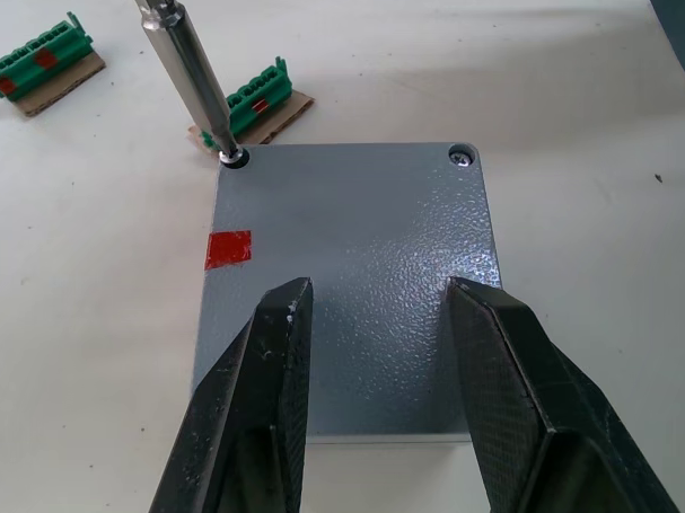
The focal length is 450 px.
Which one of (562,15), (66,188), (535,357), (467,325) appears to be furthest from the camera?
(562,15)

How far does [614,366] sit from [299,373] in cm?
11.1

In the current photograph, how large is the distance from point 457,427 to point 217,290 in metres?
0.058

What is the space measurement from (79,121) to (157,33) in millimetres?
125

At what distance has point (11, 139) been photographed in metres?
0.183

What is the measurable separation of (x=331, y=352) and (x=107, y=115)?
0.521 feet

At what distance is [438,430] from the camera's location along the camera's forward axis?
0.295 feet

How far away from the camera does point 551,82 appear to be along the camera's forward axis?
7.65 inches

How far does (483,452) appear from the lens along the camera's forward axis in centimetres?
7.7

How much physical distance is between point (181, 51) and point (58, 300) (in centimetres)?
10.3

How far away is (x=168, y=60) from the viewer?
0.314 ft

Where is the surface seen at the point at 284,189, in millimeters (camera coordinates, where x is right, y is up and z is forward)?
(-14, 16, 108)

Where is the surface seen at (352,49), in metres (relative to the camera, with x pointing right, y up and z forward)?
(0.005, 0.096, 0.205)

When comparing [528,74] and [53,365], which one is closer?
[53,365]

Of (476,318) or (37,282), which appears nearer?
(476,318)

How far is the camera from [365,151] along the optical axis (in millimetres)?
113

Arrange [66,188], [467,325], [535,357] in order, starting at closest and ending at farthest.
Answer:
[535,357], [467,325], [66,188]

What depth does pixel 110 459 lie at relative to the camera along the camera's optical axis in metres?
0.127

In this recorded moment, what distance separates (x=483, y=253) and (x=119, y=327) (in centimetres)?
11.7

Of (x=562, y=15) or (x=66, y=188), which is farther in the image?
(x=562, y=15)

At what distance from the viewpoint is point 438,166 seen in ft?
0.365

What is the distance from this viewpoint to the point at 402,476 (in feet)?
0.407

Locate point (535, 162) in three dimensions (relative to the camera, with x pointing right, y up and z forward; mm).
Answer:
(76, 37, 174)
